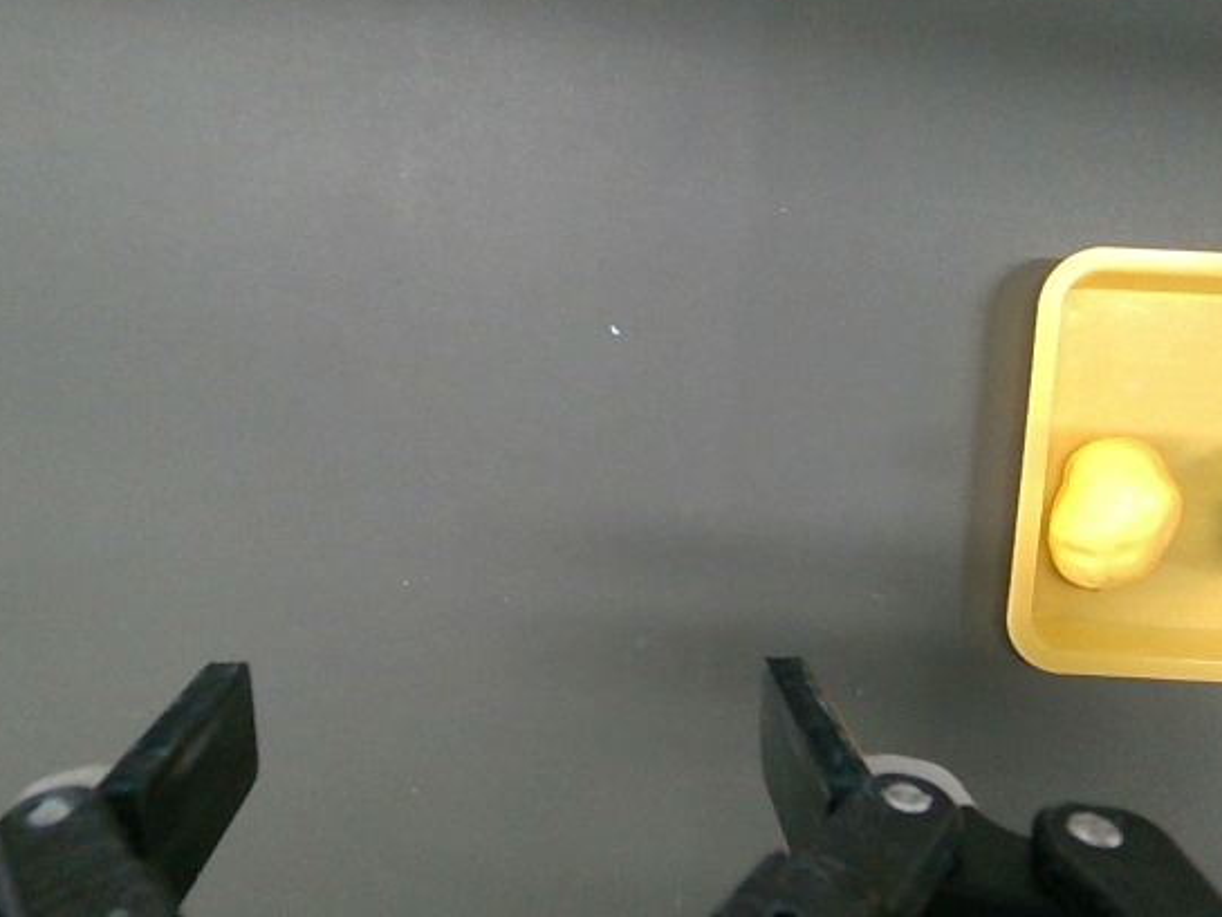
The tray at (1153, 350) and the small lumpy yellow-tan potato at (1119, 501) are 10.8 cm apart.
